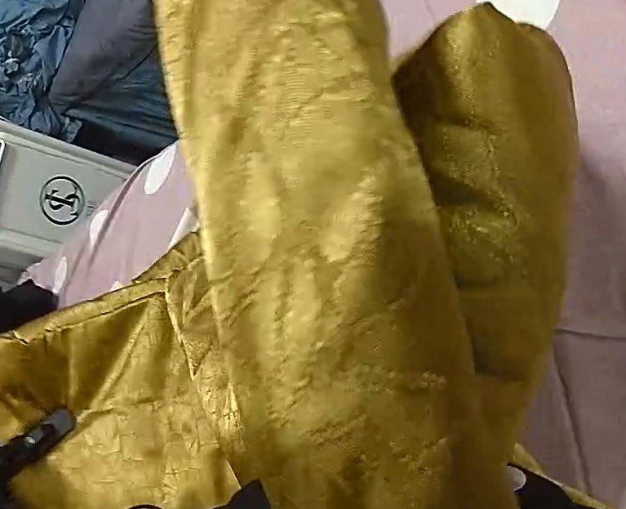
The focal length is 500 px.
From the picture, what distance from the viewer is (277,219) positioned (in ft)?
0.270

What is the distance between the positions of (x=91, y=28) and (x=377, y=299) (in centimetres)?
169.1

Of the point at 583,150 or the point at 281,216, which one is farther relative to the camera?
the point at 583,150

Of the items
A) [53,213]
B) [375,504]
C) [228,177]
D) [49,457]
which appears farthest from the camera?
[53,213]

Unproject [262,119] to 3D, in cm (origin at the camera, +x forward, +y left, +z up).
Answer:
(8.7, 0.9, 2.4)

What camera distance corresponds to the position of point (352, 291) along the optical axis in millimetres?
74

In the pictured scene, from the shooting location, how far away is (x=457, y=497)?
65 mm

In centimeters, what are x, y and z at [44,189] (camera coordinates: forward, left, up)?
(133.3, 81.0, 18.7)

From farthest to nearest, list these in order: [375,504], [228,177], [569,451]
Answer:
[569,451] → [228,177] → [375,504]

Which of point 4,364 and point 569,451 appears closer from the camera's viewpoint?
point 569,451

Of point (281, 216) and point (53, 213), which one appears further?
point (53, 213)

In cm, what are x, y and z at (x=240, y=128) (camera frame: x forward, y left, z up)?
(8.8, 1.4, 2.3)

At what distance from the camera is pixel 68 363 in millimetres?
364

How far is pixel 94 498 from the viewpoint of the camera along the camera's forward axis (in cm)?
30.2

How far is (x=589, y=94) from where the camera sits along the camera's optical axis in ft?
0.821

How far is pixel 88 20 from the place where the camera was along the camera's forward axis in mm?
1482

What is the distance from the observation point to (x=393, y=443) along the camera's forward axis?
0.069m

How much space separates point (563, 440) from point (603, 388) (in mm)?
35

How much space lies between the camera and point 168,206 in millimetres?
601

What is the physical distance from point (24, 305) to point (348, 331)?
912mm

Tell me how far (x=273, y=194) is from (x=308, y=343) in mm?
26

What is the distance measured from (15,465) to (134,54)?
1267 mm
